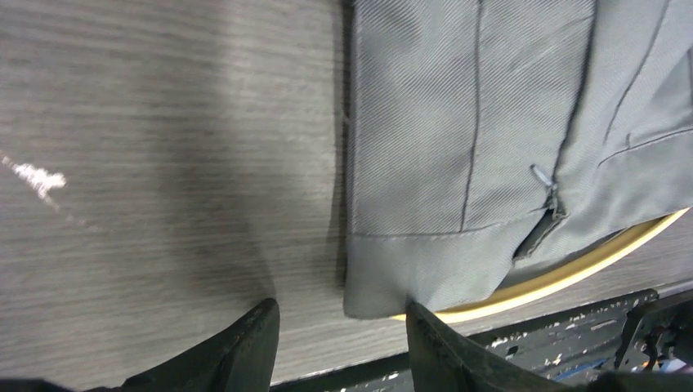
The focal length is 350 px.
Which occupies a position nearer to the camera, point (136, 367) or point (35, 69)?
point (35, 69)

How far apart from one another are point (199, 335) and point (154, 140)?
0.303 feet

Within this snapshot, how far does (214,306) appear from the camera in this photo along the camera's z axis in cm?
15.4

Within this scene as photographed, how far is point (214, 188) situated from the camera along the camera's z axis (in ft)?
0.419

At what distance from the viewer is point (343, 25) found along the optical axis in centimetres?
12.0

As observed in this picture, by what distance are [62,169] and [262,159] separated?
2.38 inches

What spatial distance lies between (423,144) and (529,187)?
66mm

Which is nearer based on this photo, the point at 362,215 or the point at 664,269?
the point at 362,215

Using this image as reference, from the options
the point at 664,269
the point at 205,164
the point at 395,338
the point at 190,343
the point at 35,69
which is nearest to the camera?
the point at 35,69

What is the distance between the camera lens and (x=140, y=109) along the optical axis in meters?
0.106

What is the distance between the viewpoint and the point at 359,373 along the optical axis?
21.4cm

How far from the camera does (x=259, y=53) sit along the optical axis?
11.3 cm

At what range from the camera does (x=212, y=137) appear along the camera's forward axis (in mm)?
119

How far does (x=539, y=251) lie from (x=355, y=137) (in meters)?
0.136

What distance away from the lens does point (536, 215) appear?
0.580 feet

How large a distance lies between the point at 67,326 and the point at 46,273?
25 mm

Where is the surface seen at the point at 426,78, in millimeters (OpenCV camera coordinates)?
(28, -41, 121)

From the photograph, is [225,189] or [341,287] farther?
[341,287]

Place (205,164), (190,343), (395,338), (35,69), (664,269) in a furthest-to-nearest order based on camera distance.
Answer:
(664,269) → (395,338) → (190,343) → (205,164) → (35,69)

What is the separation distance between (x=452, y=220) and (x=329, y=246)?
2.24 inches

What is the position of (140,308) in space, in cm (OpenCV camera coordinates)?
(-8.1, 4.3, 13.8)

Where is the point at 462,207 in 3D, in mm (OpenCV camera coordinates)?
(51, 4, 155)

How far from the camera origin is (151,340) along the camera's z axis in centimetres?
14.7
